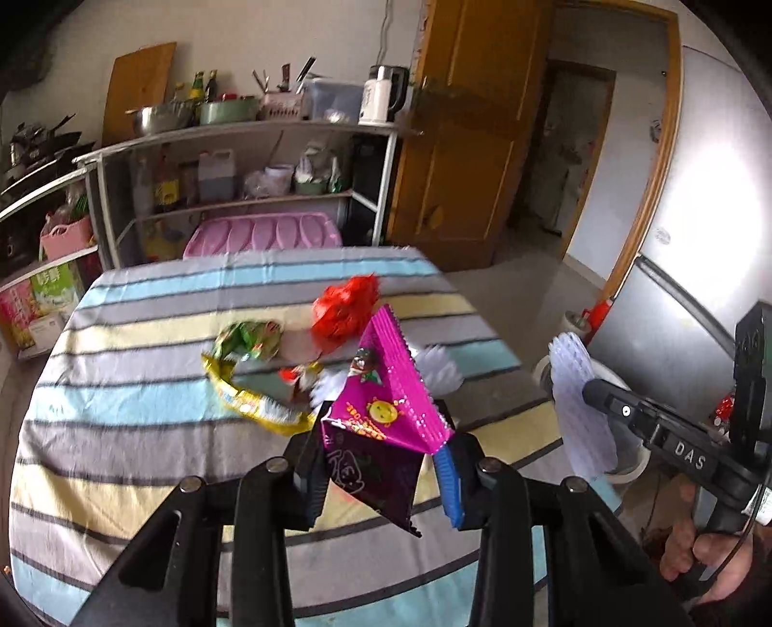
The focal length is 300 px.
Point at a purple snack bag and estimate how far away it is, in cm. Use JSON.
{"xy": [386, 410], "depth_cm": 9.7}
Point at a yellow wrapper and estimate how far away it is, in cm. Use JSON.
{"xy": [255, 404], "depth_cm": 19.8}
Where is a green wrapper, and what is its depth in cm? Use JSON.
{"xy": [251, 340], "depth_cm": 24.2}
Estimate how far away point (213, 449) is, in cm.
18.9
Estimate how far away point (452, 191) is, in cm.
128.5
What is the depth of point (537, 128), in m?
2.137
